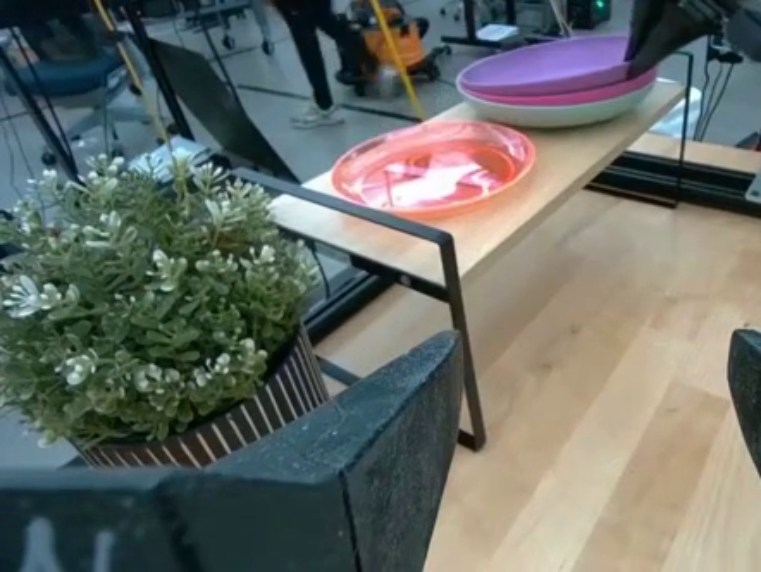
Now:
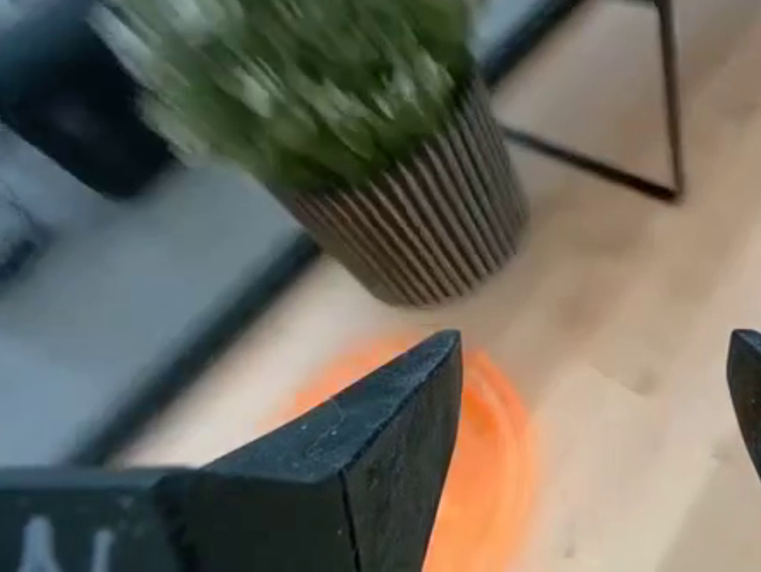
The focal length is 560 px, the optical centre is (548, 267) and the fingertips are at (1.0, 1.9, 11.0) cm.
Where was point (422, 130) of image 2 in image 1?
[233, 394]
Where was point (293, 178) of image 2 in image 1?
[90, 434]
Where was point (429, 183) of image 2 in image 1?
[235, 436]
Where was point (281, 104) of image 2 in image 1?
[95, 376]
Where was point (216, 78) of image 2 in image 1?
[40, 356]
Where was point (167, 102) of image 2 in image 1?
out of view
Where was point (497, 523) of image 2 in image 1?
out of view
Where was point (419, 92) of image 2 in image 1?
[233, 364]
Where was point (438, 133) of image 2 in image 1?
[250, 395]
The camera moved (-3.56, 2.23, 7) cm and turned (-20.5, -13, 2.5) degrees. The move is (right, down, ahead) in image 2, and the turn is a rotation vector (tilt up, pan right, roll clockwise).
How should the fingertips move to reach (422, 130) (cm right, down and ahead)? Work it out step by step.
Same point in image 1: (233, 394)
Lens distortion: small
Without the rotation = (233, 394) rotated by (20.5, 13, -2.5) degrees = (389, 198)
Shift in y = 198 - 130 = 68 px
Pixels from centre = 198 - 267 = -69 px
Depth = (focal length * move down - pixels from centre * move ahead) / shift = (560 * 2.23 - (-69) * 7) / 68 = (1248.8 - (-483)) / 68 = 1731.8 / 68 = 25.5 cm
Right of the camera = (x - centre x) * depth / focal length = (422 - 548) * 25.5 / 560 = -5.7 cm
Down from the camera = (y - centre y) * depth / focal length = (130 - 267) * 25.5 / 560 = -6.2 cm
Offset = (right, down, depth) - fingertips = (-5.7, -6.2, 25.5) - (1.0, 1.9, 11.0) = (-6.7, -8.1, 14.5) cm
Would the fingertips close on that exact spot? no
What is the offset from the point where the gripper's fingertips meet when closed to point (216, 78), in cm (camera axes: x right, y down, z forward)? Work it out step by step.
Same point in image 1: (40, 356)
Lens distortion: small
Without the rotation = (40, 356) rotated by (20.5, 13, -2.5) degrees = (234, 171)
Shift in y = 171 - 78 = 93 px
Pixels from centre = 171 - 267 = -96 px
Depth = (focal length * move down - pixels from centre * move ahead) / shift = (560 * 2.23 - (-96) * 7) / 93 = (1248.8 - (-672)) / 93 = 1920.8 / 93 = 20.7 cm
Right of the camera: about -12.5 cm
Down from the camera: about -7.1 cm
Offset = (right, down, depth) - fingertips = (-12.5, -7.1, 20.7) - (1.0, 1.9, 11.0) = (-13.5, -9.0, 9.7) cm
Would the fingertips close on that exact spot? no
